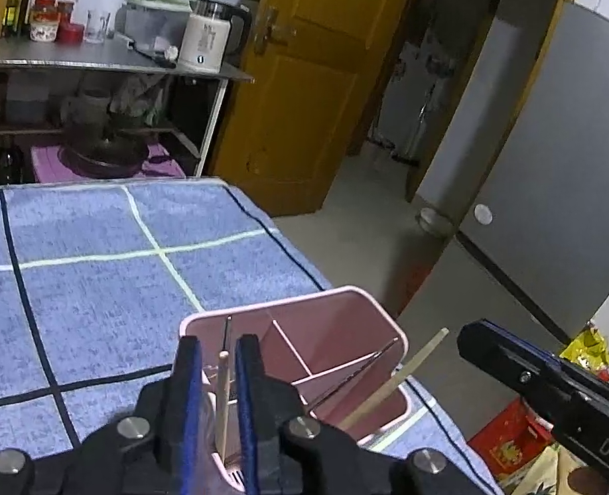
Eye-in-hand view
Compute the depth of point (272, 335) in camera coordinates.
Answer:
About 10.2 in.
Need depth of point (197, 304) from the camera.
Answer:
16.2 in or so.
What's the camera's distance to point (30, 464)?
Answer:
About 2.2 in.
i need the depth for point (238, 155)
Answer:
Close to 65.0 in.
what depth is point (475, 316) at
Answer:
Estimated at 44.6 in.
